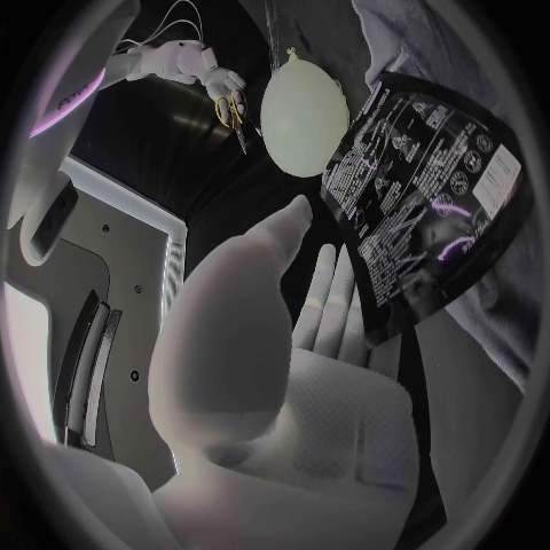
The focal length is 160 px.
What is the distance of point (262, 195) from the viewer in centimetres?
103.3

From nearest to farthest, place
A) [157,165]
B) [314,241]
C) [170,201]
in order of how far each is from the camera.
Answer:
[314,241] → [157,165] → [170,201]

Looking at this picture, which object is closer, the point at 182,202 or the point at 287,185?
the point at 287,185

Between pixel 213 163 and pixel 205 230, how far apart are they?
0.517m

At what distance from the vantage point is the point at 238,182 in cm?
121.2

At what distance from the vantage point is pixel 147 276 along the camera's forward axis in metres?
1.189

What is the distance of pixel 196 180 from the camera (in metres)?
1.324

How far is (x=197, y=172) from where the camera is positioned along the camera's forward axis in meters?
1.260

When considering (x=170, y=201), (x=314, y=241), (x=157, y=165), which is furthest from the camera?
(x=170, y=201)

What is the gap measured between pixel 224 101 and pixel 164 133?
1.090 meters

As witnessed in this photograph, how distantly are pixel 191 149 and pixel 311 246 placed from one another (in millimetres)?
1201

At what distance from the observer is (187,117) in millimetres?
852

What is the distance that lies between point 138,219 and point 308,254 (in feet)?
5.324

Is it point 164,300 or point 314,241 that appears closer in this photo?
point 314,241

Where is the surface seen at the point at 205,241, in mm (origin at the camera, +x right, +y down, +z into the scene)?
(-663, -239, 1364)

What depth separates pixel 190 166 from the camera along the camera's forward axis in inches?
46.88

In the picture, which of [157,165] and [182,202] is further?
[182,202]

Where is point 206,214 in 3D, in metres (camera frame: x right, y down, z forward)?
(-0.696, -0.466, 1.432)

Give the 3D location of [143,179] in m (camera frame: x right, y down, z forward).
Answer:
(-1.270, -0.718, 1.079)

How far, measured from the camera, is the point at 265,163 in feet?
3.543

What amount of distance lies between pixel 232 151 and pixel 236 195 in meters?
0.359

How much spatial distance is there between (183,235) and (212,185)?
24.38 inches

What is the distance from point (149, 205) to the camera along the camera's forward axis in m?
1.276
